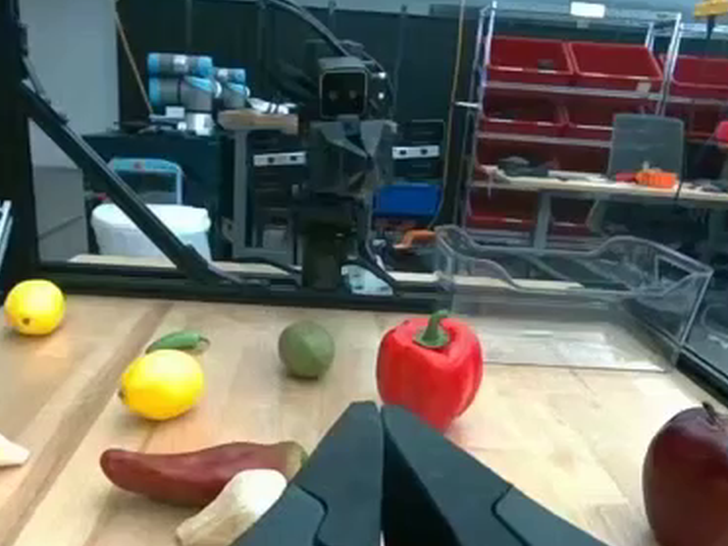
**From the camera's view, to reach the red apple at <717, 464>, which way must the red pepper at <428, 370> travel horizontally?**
right

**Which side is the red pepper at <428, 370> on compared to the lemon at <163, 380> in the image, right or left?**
right

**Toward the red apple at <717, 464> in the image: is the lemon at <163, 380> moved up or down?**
down

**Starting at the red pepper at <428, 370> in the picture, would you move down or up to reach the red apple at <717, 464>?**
down

